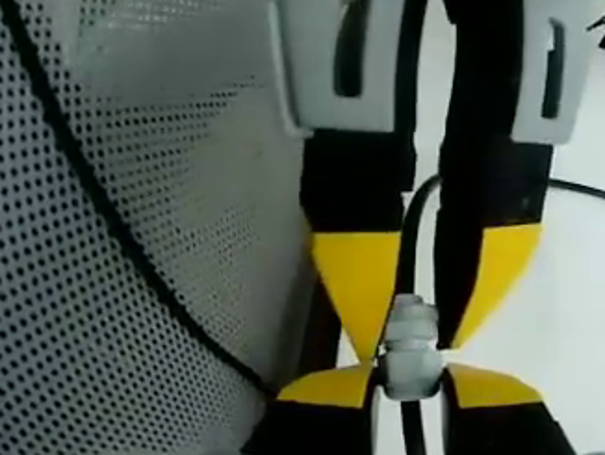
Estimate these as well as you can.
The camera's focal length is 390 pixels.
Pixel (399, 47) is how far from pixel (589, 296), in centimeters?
around 24.3 cm
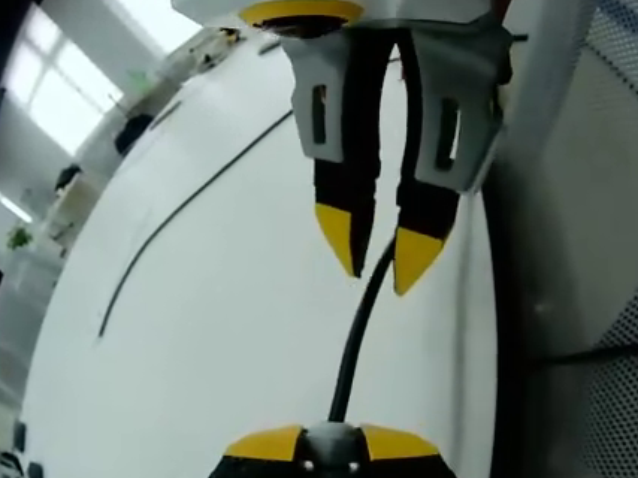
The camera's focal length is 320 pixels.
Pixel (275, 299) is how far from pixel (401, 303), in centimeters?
around 11.6 cm
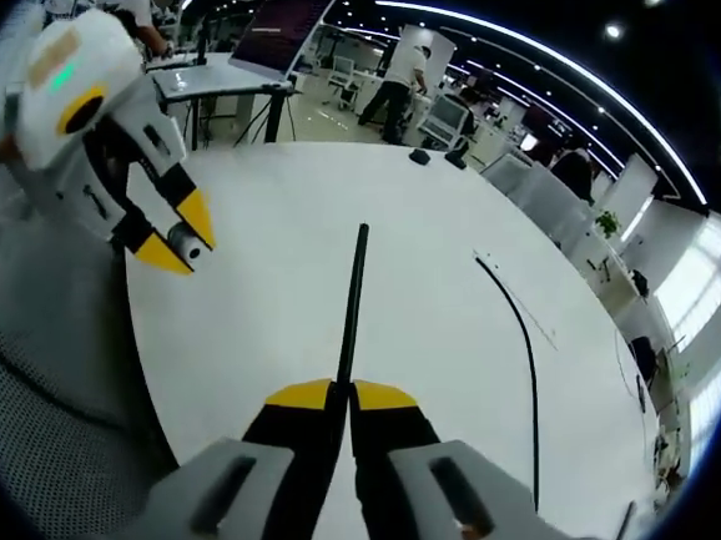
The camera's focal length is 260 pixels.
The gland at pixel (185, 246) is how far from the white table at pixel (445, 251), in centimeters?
around 42.8 cm
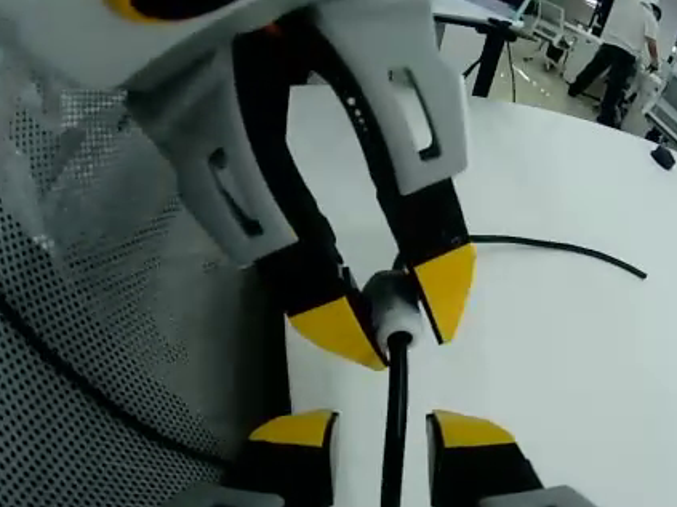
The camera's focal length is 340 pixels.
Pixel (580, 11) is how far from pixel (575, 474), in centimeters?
around 609.9 cm
